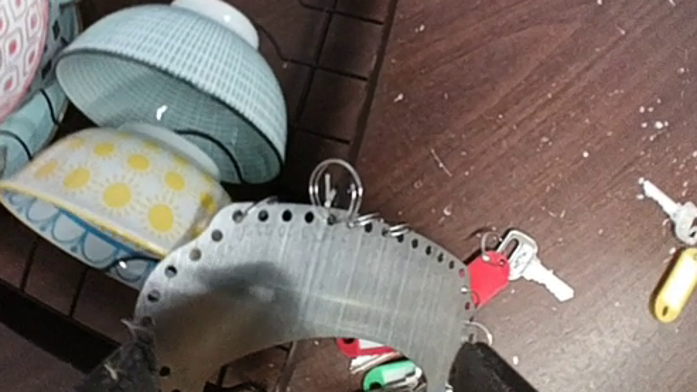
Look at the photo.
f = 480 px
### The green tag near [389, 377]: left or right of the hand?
That's right.

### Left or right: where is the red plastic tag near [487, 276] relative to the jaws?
That's right.

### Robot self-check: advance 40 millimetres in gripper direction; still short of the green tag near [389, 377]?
Yes

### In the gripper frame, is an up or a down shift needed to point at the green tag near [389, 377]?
In the gripper's own frame, pointing straight at the green tag near [389, 377] requires the gripper to move down.

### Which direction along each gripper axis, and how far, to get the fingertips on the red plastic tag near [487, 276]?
Shift 95 millimetres right, 80 millimetres down and 112 millimetres forward.

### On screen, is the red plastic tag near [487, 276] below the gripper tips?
No.

